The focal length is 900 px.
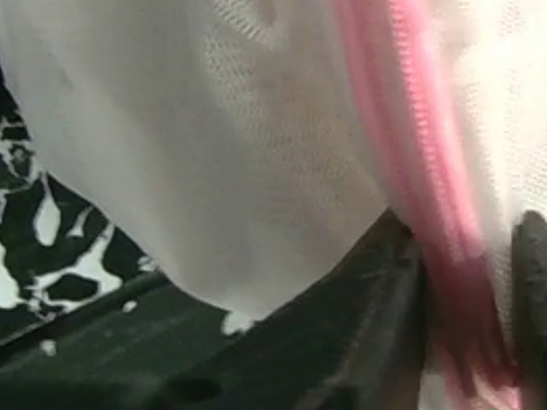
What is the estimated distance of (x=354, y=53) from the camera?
0.127 m

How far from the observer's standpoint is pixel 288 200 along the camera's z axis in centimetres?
15.4

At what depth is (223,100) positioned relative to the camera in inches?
6.07

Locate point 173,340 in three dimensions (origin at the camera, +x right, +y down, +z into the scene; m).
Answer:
(-0.032, 0.045, 0.327)

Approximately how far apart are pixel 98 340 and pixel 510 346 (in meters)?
0.201

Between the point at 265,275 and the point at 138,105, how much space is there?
0.039 m

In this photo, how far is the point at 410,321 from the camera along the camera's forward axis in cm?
10.4

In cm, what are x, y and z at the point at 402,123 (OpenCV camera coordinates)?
(1.8, -1.1, 12.3)

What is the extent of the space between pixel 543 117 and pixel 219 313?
21.2cm

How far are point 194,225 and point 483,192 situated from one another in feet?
0.213

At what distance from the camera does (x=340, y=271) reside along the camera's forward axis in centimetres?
11.3

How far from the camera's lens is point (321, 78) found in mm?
139

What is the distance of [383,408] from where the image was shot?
0.081 meters

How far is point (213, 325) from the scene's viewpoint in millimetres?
337

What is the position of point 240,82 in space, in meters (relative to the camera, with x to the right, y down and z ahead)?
(-0.005, -0.020, 0.150)

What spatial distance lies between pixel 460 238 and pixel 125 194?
80 millimetres

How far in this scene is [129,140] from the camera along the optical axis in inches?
6.96
